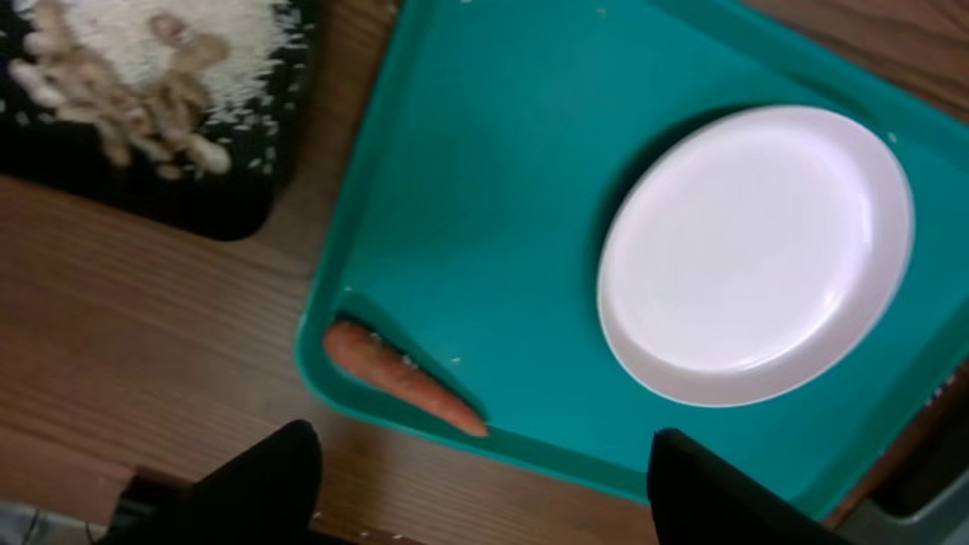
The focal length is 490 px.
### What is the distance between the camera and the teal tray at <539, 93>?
~0.264 m

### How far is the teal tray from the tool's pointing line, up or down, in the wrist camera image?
up 0.043 m

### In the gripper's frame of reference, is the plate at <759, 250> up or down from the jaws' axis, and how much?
down 0.047 m

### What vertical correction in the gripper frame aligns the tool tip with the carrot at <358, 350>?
down 0.092 m

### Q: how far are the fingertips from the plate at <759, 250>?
~0.269 m

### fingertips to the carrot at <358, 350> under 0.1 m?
no

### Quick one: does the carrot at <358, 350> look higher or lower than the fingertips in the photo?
higher

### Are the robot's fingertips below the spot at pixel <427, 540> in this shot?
no

